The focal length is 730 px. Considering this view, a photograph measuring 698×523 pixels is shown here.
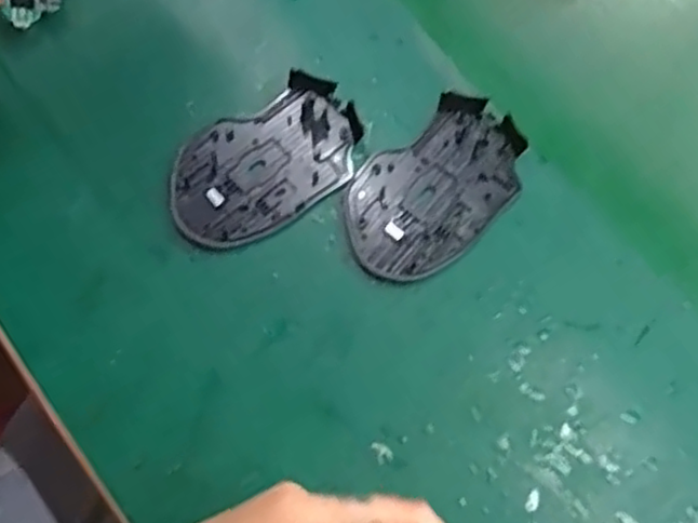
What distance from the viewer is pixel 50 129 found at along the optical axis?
16.70 inches

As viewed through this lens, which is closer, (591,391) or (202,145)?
(591,391)

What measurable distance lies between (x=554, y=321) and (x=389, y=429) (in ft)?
0.35

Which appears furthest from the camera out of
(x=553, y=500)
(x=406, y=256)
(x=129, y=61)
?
(x=129, y=61)

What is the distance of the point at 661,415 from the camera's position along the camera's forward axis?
0.38 metres

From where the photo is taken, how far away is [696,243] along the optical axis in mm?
411

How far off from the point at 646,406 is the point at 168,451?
24.5cm

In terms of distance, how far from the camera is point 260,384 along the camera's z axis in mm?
376

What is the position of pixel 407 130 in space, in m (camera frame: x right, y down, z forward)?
(0.034, -0.077, 0.426)

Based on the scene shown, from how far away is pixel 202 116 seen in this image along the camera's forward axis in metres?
0.43

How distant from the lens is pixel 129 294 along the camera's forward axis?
1.287ft

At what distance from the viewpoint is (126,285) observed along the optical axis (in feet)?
1.29

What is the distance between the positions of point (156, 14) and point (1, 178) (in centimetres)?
13.6

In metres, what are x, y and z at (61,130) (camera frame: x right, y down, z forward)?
(-0.167, -0.076, 0.424)

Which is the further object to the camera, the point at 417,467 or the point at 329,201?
the point at 329,201

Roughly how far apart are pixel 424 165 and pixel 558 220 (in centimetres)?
8.1

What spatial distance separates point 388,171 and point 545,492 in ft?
0.62

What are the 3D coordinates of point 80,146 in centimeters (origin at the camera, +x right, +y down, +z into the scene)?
(-15.3, -6.6, 41.8)

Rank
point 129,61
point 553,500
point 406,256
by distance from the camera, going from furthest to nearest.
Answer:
1. point 129,61
2. point 406,256
3. point 553,500

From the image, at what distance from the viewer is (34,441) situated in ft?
1.65

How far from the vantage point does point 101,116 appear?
1.401ft

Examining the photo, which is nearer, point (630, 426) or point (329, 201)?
point (630, 426)

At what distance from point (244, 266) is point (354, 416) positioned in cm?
10.1
